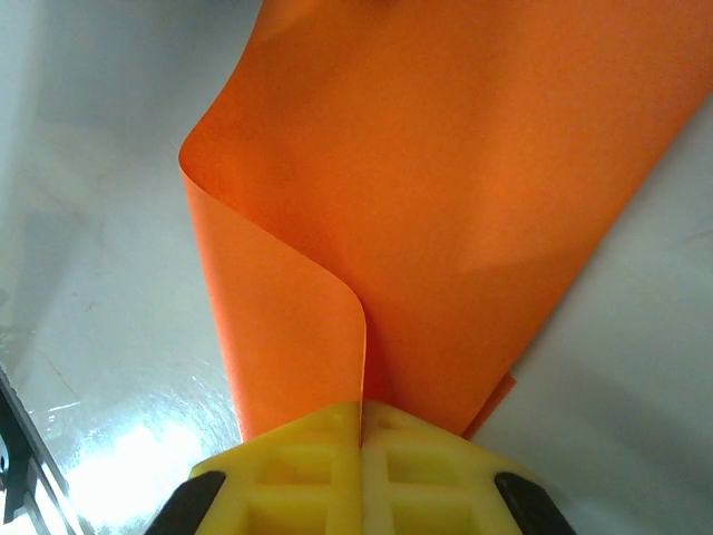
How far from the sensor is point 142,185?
155mm

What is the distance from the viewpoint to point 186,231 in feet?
0.461

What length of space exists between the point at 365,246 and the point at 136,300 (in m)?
0.111

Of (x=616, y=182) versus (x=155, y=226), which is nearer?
(x=616, y=182)

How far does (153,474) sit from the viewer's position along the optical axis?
16.9 cm

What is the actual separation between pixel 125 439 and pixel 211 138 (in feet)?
0.441

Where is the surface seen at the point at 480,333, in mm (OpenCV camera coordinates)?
(24, 13, 83)

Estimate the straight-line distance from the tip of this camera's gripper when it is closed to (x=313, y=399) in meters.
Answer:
0.016

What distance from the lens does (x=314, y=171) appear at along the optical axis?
102mm

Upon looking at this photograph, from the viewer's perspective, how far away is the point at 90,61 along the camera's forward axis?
0.559ft

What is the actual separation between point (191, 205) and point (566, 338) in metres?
0.109

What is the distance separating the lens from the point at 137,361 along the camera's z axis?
0.168 metres

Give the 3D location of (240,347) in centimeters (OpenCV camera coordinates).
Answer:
(-3.1, 2.2, 12.0)

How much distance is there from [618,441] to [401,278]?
0.047m

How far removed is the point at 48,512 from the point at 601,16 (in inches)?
13.11

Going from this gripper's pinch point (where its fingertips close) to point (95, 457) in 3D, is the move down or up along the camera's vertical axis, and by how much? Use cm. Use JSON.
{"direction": "down", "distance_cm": 5.5}

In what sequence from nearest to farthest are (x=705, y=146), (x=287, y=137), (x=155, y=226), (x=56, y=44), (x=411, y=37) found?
(x=705, y=146), (x=411, y=37), (x=287, y=137), (x=155, y=226), (x=56, y=44)

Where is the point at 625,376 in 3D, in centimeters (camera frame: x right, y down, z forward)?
(4.4, 1.7, 7.0)

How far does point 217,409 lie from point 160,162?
0.084 meters

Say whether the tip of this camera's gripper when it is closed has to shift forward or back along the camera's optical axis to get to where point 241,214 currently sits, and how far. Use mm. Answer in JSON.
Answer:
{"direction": "forward", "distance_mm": 23}

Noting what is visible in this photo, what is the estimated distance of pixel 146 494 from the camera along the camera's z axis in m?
0.174

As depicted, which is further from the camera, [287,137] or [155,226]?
[155,226]

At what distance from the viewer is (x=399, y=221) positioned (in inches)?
3.56

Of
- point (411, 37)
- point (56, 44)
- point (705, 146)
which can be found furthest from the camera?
point (56, 44)

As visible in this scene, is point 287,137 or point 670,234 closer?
point 670,234

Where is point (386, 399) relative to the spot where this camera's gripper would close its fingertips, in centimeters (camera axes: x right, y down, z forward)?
(0.6, -0.5, 0.1)

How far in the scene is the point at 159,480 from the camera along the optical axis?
0.545 feet
